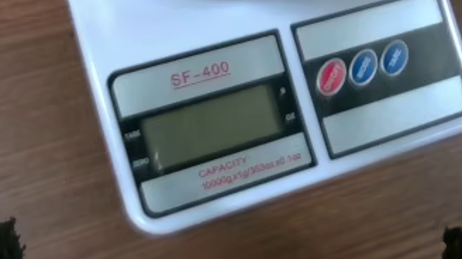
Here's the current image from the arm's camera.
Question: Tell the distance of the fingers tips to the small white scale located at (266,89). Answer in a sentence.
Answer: Distance from the claw tips to the small white scale located at (266,89) is estimated at 8.9 cm.

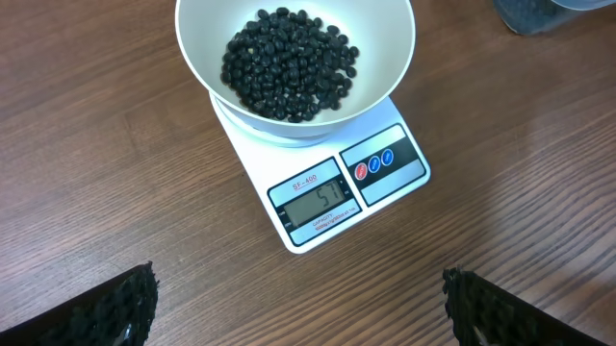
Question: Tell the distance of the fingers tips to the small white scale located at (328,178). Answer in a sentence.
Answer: Distance from the claw tips to the small white scale located at (328,178) is estimated at 18.4 cm.

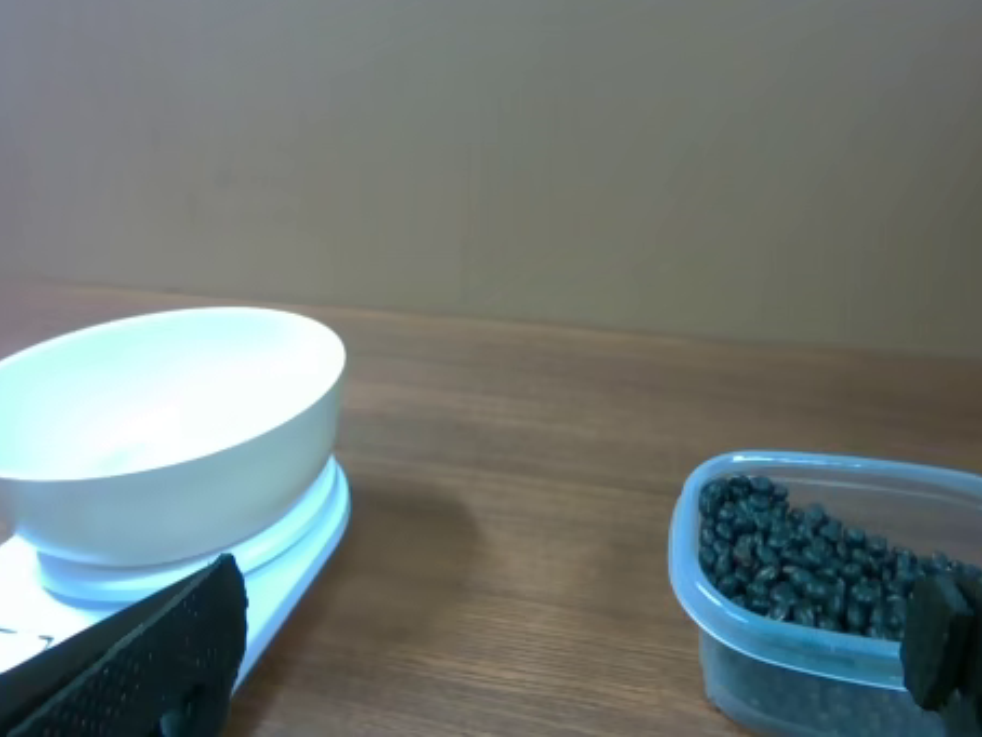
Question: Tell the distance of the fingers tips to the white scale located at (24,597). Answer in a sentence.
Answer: Distance from the claw tips to the white scale located at (24,597) is estimated at 33.4 cm.

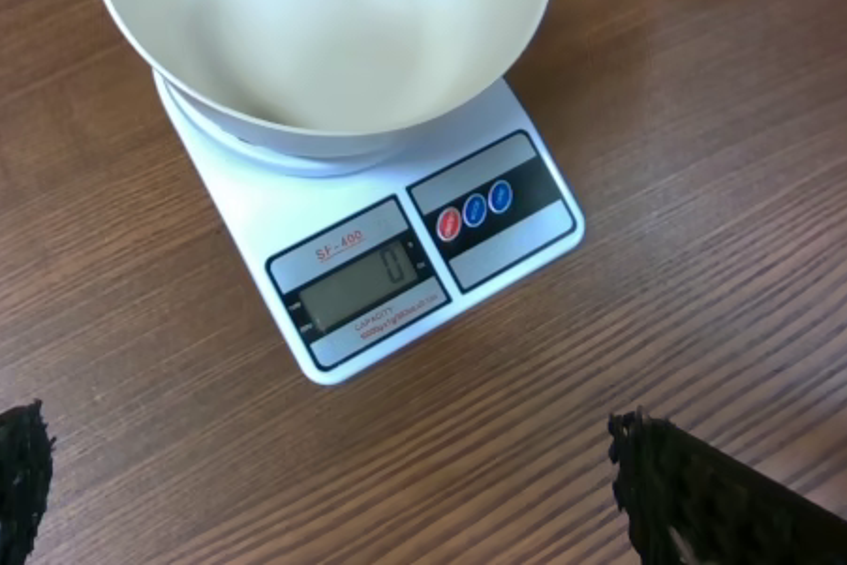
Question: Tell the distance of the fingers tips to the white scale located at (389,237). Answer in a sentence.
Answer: Distance from the claw tips to the white scale located at (389,237) is estimated at 18.3 cm.

